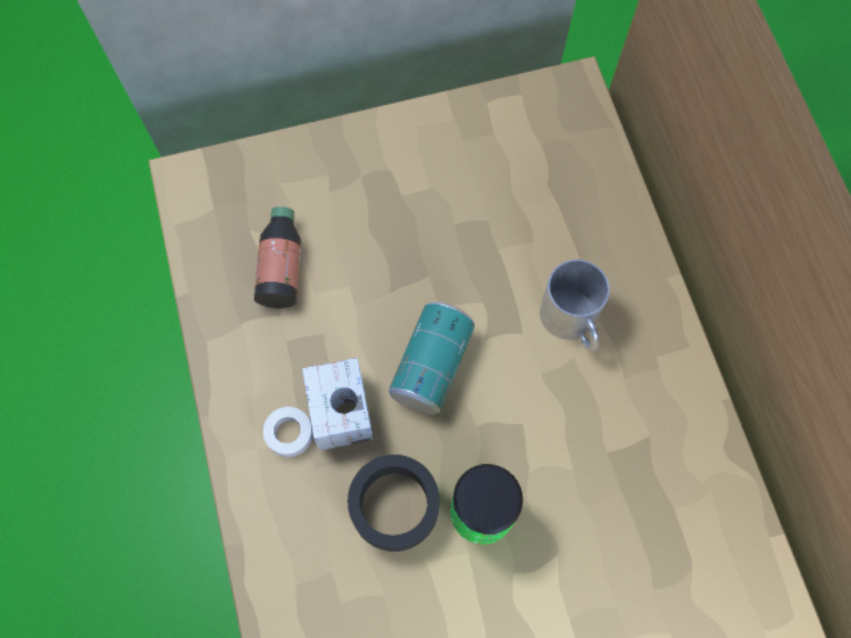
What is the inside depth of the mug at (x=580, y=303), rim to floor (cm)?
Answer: 9 cm
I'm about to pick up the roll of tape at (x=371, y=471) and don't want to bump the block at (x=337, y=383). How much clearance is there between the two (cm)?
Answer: 3 cm
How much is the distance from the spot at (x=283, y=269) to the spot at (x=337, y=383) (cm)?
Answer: 17 cm
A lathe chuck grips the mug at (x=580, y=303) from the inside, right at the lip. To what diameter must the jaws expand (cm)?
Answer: 7 cm
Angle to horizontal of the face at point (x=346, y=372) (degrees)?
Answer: 0 deg
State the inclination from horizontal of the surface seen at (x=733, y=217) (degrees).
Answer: 90 deg
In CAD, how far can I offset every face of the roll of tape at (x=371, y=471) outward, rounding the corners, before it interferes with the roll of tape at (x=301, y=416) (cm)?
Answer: 7 cm
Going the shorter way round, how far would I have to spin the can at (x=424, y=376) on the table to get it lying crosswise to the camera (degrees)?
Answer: 68 deg
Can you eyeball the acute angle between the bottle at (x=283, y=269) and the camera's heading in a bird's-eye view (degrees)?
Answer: 1 deg
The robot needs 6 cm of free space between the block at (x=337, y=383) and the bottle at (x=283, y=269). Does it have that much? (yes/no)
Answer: Yes
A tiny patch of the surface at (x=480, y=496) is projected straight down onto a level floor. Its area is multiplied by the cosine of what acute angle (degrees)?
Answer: 0 deg
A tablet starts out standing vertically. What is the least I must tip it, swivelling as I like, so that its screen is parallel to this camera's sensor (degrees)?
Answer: 70 deg
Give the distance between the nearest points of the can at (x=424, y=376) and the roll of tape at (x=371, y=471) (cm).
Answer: 6 cm
